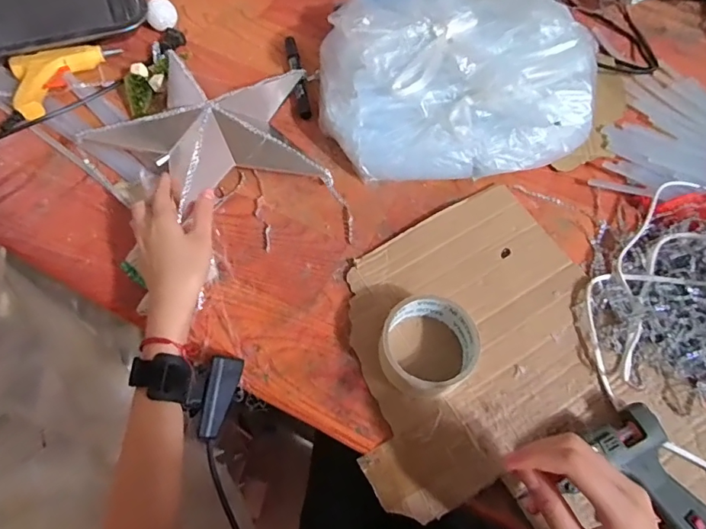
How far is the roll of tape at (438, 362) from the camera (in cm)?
42.2
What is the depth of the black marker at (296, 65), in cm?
58.9
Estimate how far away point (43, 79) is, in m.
0.549
